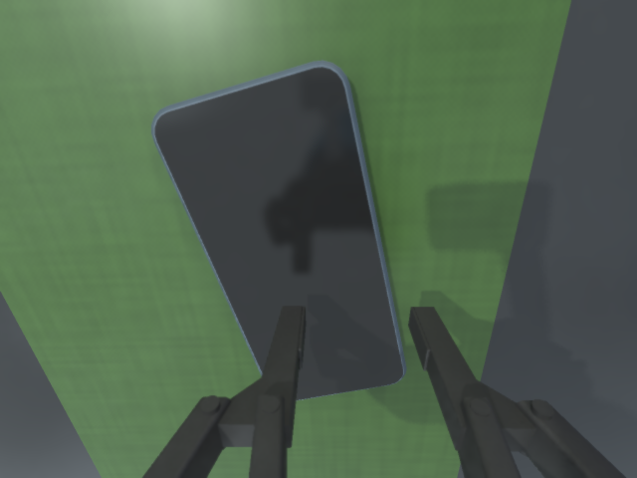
Q: Find the real distance, not the image one, between the phone located at x=290, y=220 and the surface at x=619, y=284.
A: The surface at x=619, y=284 lies at a distance from the phone located at x=290, y=220 of about 15.3 centimetres.
Q: Find the real distance, not the image one, between the surface at x=322, y=62 and the surface at x=224, y=61.
A: The surface at x=224, y=61 lies at a distance from the surface at x=322, y=62 of about 3.5 centimetres.
Q: Find the real distance, not the image one, between the surface at x=634, y=201 and the surface at x=81, y=35.
A: The surface at x=81, y=35 lies at a distance from the surface at x=634, y=201 of about 21.7 centimetres.
Q: Find the real distance, not the image one, between the surface at x=579, y=371 and the surface at x=557, y=48.
A: The surface at x=557, y=48 lies at a distance from the surface at x=579, y=371 of about 15.8 centimetres.
Q: Less than 16 centimetres between the lens and the phone located at x=290, y=220? True or false?
A: true
Q: Which one is closer up, the surface at x=557, y=48 or the surface at x=634, y=201?
A: Of the surface at x=557, y=48 and the surface at x=634, y=201, the one in front from the camera's view is the surface at x=557, y=48.
